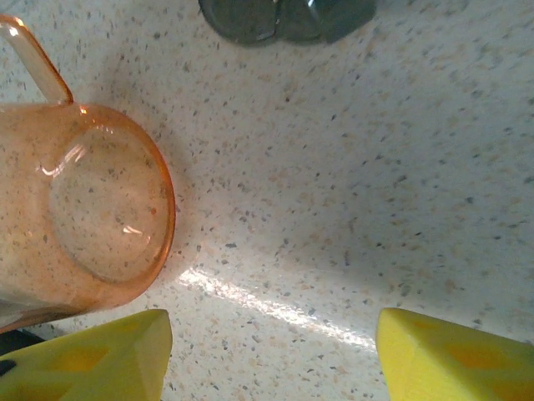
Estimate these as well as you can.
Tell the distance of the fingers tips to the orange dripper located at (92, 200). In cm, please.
12.9 centimetres
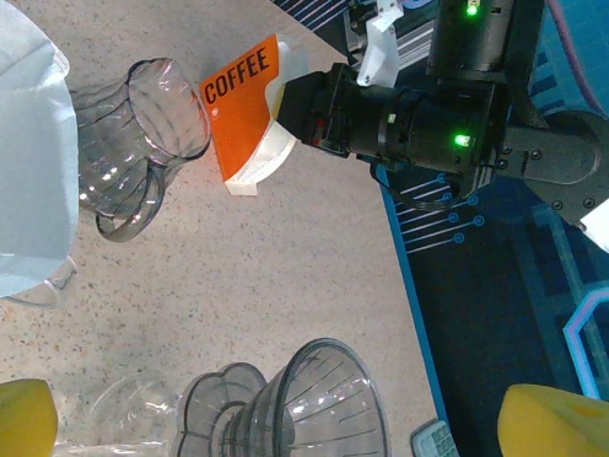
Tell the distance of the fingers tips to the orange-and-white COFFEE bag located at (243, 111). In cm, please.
42.2 centimetres
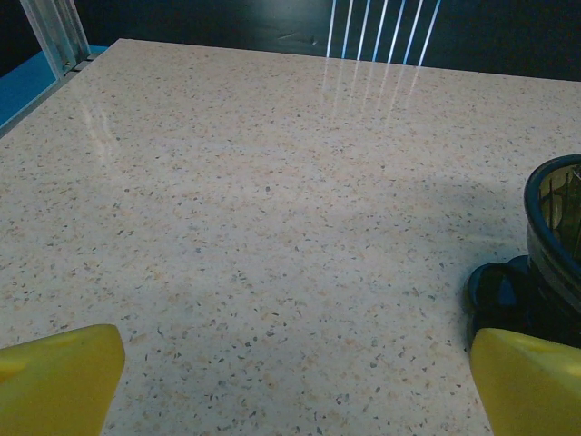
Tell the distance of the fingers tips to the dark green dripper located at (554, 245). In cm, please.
9.9 centimetres
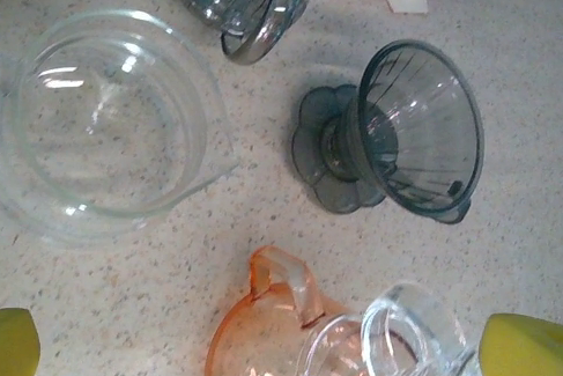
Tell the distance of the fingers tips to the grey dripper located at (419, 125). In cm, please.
25.2 centimetres
